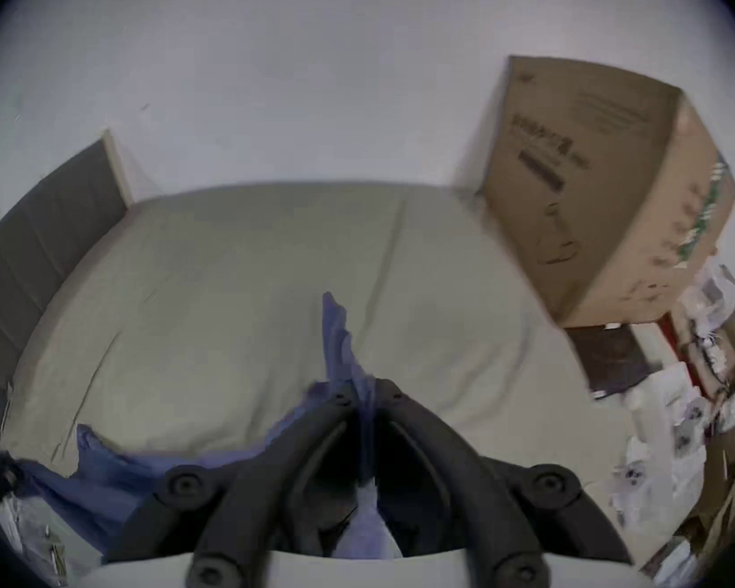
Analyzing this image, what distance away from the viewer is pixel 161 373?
0.329 meters

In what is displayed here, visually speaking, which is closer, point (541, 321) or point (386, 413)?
point (386, 413)

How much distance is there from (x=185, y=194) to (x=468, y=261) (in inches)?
40.36

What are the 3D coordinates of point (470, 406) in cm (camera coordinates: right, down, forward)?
(15.0, 16.5, 32.9)

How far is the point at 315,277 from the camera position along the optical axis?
49.2cm

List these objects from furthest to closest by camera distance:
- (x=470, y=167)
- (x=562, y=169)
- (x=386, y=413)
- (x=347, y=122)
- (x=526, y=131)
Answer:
(x=470, y=167)
(x=347, y=122)
(x=526, y=131)
(x=562, y=169)
(x=386, y=413)

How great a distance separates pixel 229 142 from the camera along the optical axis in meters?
0.684

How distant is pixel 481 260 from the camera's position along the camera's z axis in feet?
1.795

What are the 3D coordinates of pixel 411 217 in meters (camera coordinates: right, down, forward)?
(0.121, -0.206, 0.656)

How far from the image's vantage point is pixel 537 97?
1.308 ft

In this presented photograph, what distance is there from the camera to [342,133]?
68.8cm

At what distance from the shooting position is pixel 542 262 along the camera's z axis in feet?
1.566

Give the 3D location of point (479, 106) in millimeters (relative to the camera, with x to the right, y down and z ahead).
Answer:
(353, -577, 596)

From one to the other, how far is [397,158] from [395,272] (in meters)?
0.470

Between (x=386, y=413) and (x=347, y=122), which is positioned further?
(x=347, y=122)

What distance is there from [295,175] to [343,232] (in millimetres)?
381

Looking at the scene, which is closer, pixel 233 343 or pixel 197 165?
pixel 233 343

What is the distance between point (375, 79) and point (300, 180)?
1.384 ft

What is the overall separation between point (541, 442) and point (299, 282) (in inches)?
19.91

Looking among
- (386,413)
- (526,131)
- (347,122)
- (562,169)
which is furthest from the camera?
(347,122)

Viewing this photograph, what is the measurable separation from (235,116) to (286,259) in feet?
1.879

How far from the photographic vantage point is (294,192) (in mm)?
743

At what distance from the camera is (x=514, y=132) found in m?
0.541
